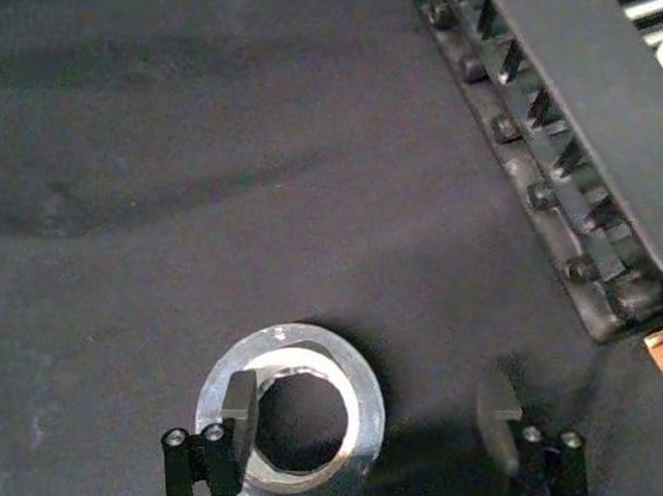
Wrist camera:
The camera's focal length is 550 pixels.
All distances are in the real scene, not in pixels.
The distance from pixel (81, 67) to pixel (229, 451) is 19.2 cm.
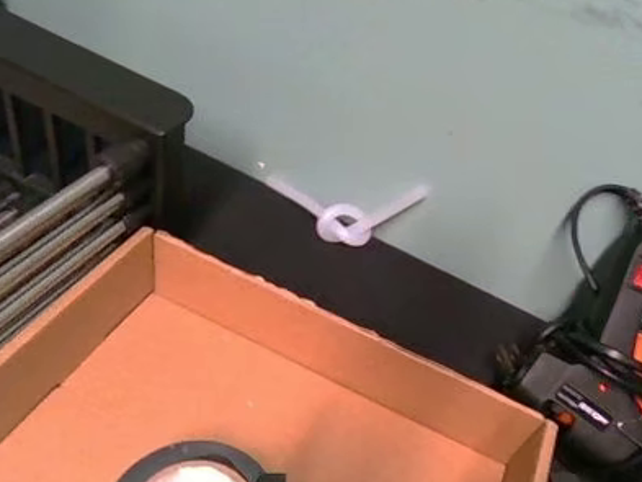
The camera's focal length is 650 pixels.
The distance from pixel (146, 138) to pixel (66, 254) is 5.6 cm.
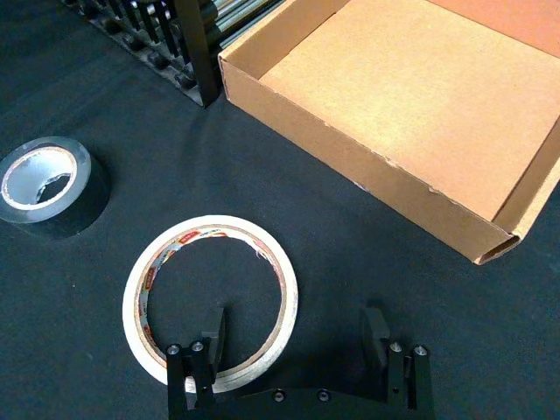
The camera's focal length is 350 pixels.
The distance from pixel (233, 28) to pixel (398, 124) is 13.1 cm.
